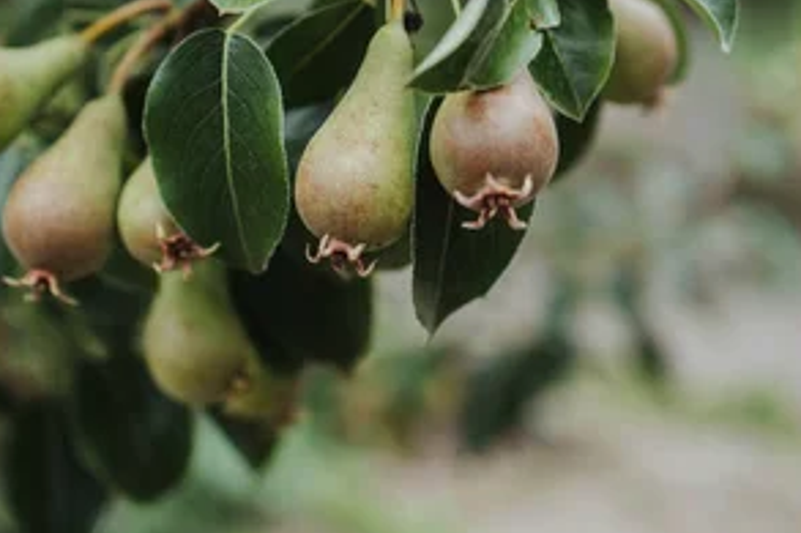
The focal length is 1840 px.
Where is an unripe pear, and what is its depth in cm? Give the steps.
Pixel: (364, 159)
Edge pixels: (340, 269), (397, 23)
Apparent size = √((397 − 340)² + (269 − 23)²) = 253 px
Physical size ≈ 5.4 cm
Depth = focal length × physical size / apparent size = 1840 × 5.4 / 253 = 39.3 cm
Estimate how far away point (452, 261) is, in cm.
41.3
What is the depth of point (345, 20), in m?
0.457
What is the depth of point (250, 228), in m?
0.411
